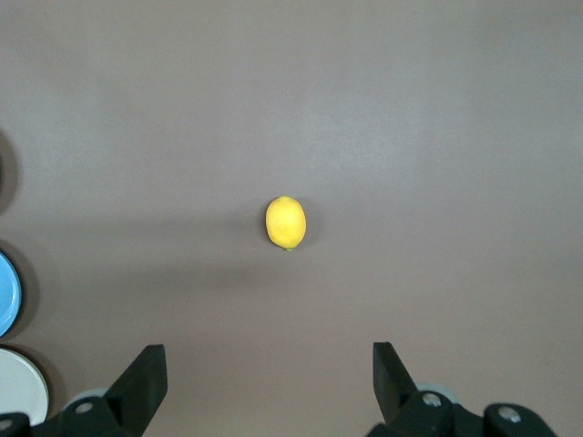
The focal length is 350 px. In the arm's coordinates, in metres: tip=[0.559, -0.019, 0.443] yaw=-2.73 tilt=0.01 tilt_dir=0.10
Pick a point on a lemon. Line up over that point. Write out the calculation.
Lemon: pixel (284, 218)
Going straight down, the gripper lands at: (286, 231)
Offset right in the picture ≈ -0.003 m
Offset up in the picture ≈ 0.021 m
Picture right, in the arm's axes = (cos(yaw), sin(yaw)) = (cos(-2.73), sin(-2.73)) = (-0.916, -0.400)
Picture up, in the arm's axes = (-sin(yaw), cos(yaw)) = (0.400, -0.916)
Move = offset right × picture right + offset up × picture up = -0.003 × (-0.916, -0.400) + 0.021 × (0.400, -0.916) = (0.011, -0.018) m
Target = tip + move = (0.559, -0.019) + (0.011, -0.018) = (0.570, -0.037) m
Distance to move = √(0.011² + (-0.018)²) = 0.021 m
Lined up before the move (within 0.02 m)? 0.021 ≥ 0.02, so no
